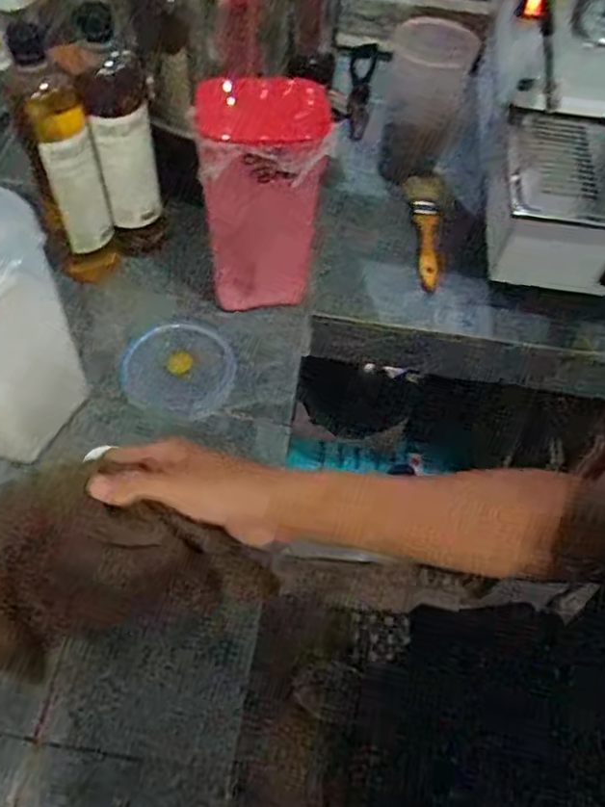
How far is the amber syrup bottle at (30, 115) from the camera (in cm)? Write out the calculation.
Edge pixels: (20, 20), (98, 283)
Real span parallel to the image plane: about 28.0 cm
Span in pixels = sqrt((98 - 20)^2 + (283 - 20)^2) = 274 px
Focal length: about 630 px
Depth = focal length * real span / span in pixels = 630 * 28.0 / 274 = 64.4 cm
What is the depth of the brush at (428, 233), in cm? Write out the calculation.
Edge pixels: (413, 175), (434, 291)
Real span parallel to the image plane: about 15.2 cm
Span in pixels = sqrt((434 - 413)^2 + (291 - 175)^2) = 118 px
Depth = focal length * real span / span in pixels = 630 * 15.2 / 118 = 81.2 cm
